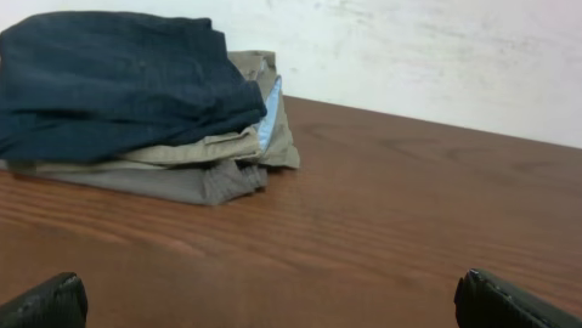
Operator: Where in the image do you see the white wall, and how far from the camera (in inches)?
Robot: (428,18), 21.7 in
